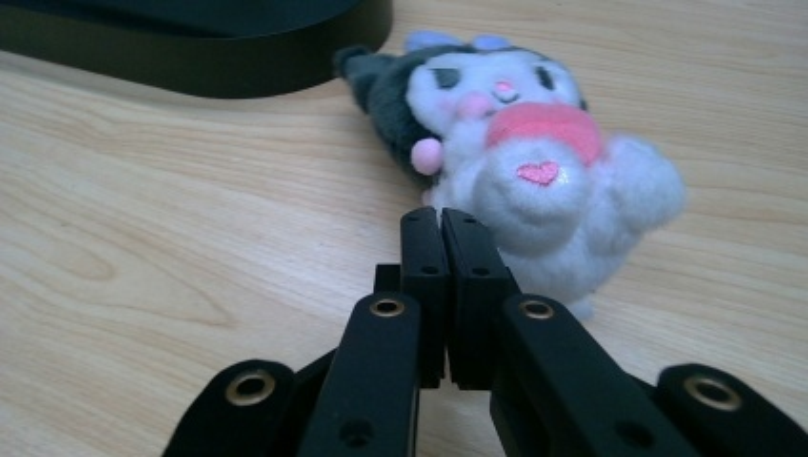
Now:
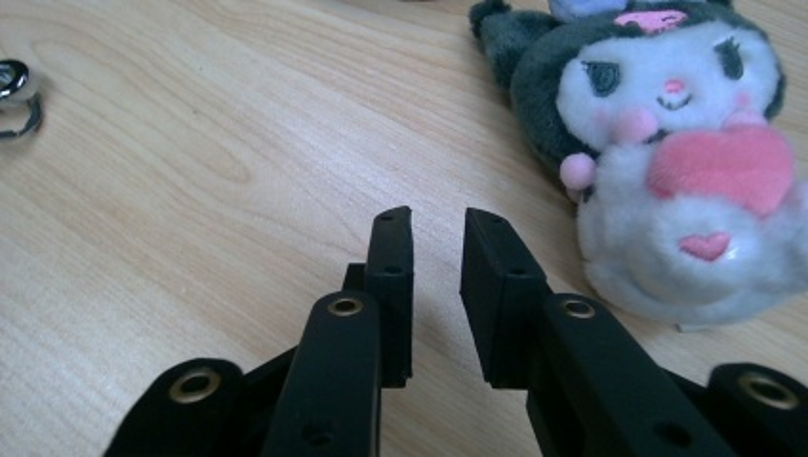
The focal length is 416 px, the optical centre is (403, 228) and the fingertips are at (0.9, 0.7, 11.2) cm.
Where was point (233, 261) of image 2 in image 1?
[88, 357]
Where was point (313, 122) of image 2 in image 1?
[179, 212]
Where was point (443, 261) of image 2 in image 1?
[306, 314]
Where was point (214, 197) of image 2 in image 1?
[74, 298]
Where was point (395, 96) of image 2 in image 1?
[258, 174]
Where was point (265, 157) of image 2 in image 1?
[130, 251]
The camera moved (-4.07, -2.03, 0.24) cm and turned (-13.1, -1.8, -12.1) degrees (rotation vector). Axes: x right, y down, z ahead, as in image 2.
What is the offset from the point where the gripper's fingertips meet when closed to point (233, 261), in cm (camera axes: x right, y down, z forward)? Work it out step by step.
Match in image 1: (88, 357)
Lens distortion: small
With the camera's turn undone = (88, 357) rotated by (13.1, 1.8, 12.1) degrees = (106, 194)
Parallax in x = 106 − 233 = -127 px
Pixels from centre = 106 − 403 = -297 px
Depth = (focal length × move right − pixels from centre × move ahead) ÷ parallax = (416 × (-4.07) − (-297) × 0.24) ÷ (-127) = (-1693.12 − (-71.28)) ÷ (-127) = -1621.84 ÷ (-127) = 12.8 cm
Right of the camera = (x − centre x) × depth ÷ focal length = (233 − 403) × 12.8 ÷ 416 = -5.2 cm
Down from the camera = (y − centre y) × depth ÷ focal length = (261 − 228) × 12.8 ÷ 416 = 1.0 cm
Offset = (right, down, depth) − fingertips = (-5.2, 1.0, 12.8) − (0.9, 0.7, 11.2) = (-6.1, 0.3, 1.6) cm
Between the fingers? no
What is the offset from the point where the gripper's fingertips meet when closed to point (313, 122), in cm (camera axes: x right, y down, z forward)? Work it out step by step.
Match in image 1: (179, 212)
Lens distortion: small
With the camera's turn undone = (179, 212) rotated by (13.1, 1.8, 12.1) degrees = (204, 68)
Parallax in x = 204 − 313 = -109 px
Pixels from centre = 204 − 403 = -199 px
Depth = (focal length × move right − pixels from centre × move ahead) ÷ parallax = (416 × (-4.07) − (-199) × 0.24) ÷ (-109) = (-1693.12 − (-47.76)) ÷ (-109) = -1645.36 ÷ (-109) = 15.1 cm
Right of the camera = (x − centre x) × depth ÷ focal length = (313 − 403) × 15.1 ÷ 416 = -3.3 cm
Down from the camera = (y − centre y) × depth ÷ focal length = (122 − 228) × 15.1 ÷ 416 = -3.8 cm
Offset = (right, down, depth) − fingertips = (-3.3, -3.8, 15.1) − (0.9, 0.7, 11.2) = (-4.2, -4.5, 3.9) cm
Between the fingers? no
